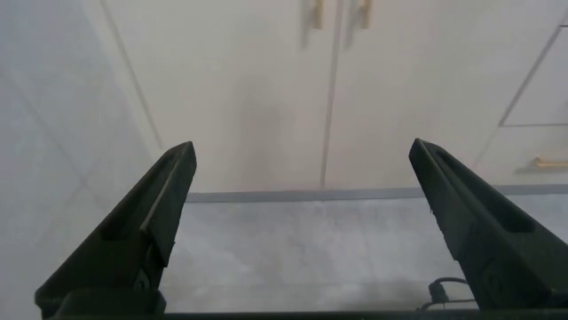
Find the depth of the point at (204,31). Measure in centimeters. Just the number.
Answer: 52.1
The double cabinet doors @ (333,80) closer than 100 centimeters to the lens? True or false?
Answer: true
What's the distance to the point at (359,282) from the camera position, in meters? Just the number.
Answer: 0.734
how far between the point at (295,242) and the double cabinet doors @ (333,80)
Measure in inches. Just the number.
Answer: 17.9
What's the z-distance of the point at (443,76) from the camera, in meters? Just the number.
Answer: 0.604
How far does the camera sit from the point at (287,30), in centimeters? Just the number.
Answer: 52.6
